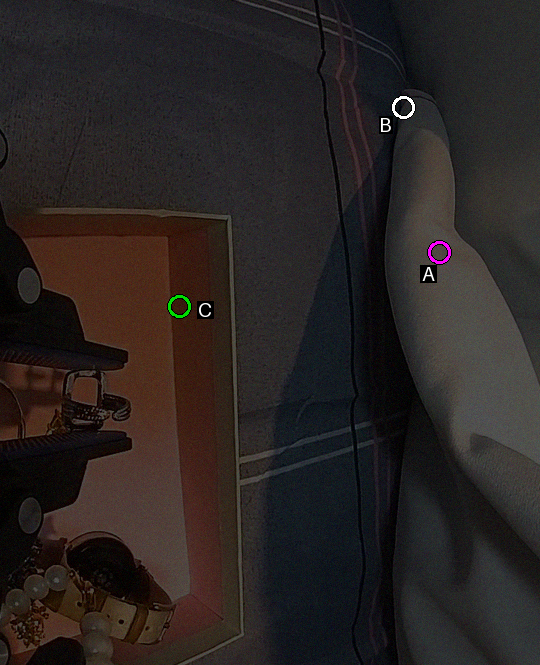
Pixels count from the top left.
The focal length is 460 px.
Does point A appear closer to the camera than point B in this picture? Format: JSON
{"result": true}

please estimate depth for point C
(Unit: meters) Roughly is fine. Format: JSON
{"result_m": 0.22}

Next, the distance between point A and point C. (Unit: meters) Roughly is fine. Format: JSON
{"result_m": 0.14}

